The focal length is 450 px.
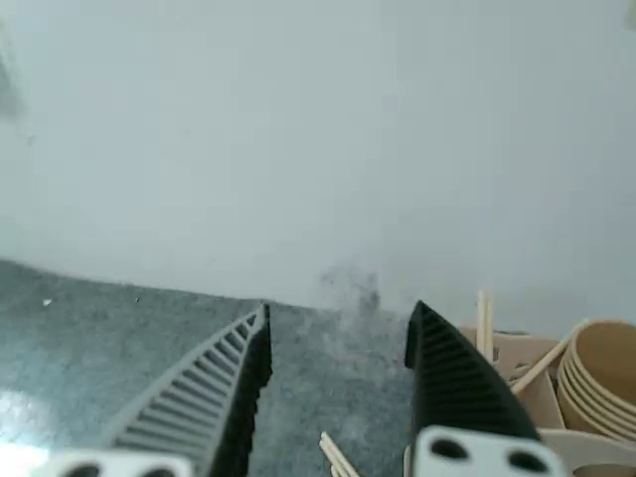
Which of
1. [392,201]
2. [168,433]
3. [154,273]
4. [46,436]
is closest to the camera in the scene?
[168,433]

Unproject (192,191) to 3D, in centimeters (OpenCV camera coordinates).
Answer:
(-13.8, -5.6, 49.6)

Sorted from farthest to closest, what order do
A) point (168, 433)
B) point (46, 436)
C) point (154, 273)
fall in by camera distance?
point (154, 273) > point (46, 436) > point (168, 433)

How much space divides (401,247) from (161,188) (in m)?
0.275

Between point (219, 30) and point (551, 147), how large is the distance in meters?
0.309

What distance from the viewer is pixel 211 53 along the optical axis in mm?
398

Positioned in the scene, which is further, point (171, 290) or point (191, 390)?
point (171, 290)

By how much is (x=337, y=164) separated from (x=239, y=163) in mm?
102

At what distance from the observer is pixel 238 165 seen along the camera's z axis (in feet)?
1.529

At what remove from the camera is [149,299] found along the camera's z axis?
1.606 ft

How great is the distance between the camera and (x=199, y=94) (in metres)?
0.425

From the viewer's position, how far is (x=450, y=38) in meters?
0.362

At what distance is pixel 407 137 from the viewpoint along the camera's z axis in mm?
419

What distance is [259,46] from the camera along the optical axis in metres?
0.387

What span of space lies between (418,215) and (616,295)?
23.7 centimetres

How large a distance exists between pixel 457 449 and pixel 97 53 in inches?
18.03

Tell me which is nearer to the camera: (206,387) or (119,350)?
(206,387)

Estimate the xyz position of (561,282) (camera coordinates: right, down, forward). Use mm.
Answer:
(267, 45, 491)

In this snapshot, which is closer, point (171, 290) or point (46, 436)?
point (46, 436)

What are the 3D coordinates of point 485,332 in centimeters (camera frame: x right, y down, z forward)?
(12.5, 6.8, 33.6)

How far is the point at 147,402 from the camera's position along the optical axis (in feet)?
0.280

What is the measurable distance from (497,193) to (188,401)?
1.357 feet

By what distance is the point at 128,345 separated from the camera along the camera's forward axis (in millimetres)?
442
